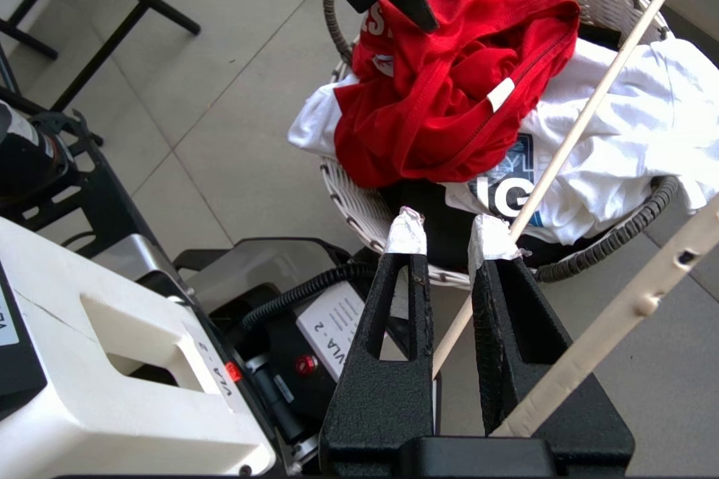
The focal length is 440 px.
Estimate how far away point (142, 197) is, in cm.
109.9
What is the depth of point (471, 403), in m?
0.728
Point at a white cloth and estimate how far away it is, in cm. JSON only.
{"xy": [665, 125], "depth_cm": 35.1}
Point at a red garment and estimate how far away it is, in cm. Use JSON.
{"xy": [422, 130], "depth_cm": 37.5}
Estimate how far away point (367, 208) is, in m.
0.521
